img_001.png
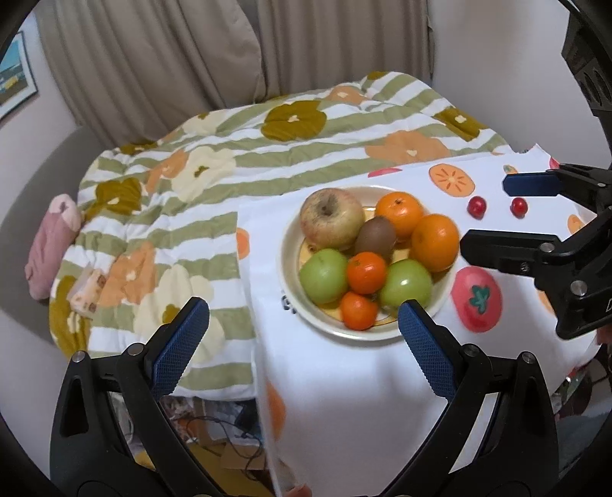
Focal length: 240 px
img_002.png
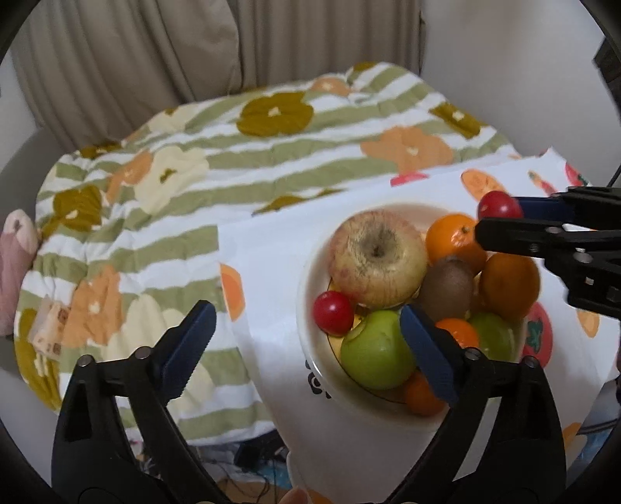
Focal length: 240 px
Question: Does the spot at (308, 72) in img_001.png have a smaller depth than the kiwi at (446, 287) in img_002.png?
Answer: No

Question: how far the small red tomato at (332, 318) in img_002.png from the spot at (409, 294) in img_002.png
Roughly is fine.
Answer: 5 cm

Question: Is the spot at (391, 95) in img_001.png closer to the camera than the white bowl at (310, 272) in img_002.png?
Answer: No

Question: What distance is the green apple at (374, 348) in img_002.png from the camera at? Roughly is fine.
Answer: 13 cm

